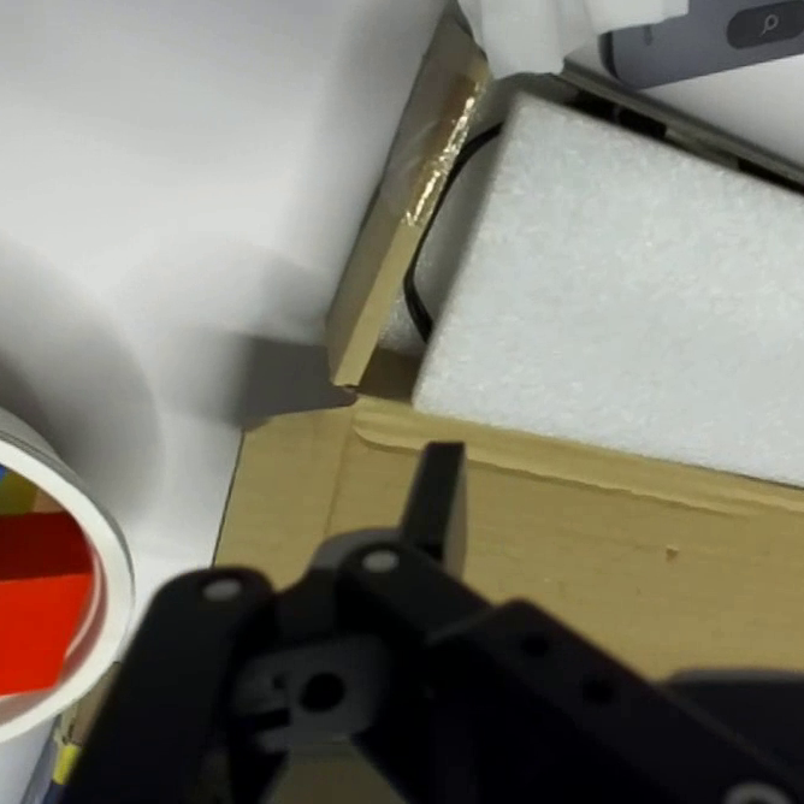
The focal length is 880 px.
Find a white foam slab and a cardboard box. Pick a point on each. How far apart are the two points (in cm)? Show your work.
White foam slab: pixel (693, 320), depth: about 31.9 cm
Cardboard box: pixel (714, 571), depth: about 37.5 cm
Difference across the image: about 10.5 cm
Depth difference = 37.5 - 31.9 = 5.6 cm
Straight-line distance = sqrt(difference across the image^2 + depth difference^2) = sqrt(10.5^2 + 5.6^2) = 11.9 cm
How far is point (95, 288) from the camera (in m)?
0.304
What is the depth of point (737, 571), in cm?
38.1
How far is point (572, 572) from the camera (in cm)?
34.4
